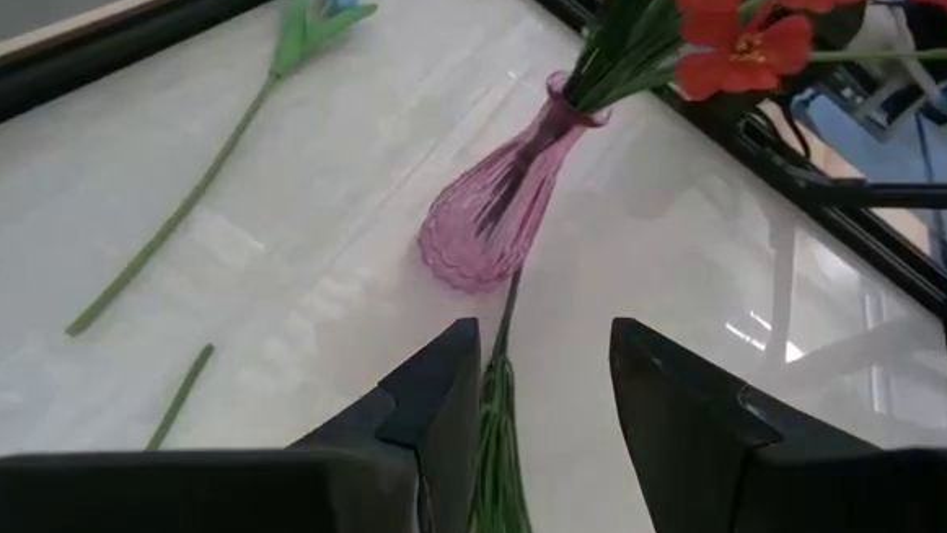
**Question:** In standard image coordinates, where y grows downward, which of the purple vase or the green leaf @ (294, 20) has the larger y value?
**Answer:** the purple vase

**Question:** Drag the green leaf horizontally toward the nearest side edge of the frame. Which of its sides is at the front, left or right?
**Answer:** left

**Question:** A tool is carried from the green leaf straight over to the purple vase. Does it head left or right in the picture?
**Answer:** right

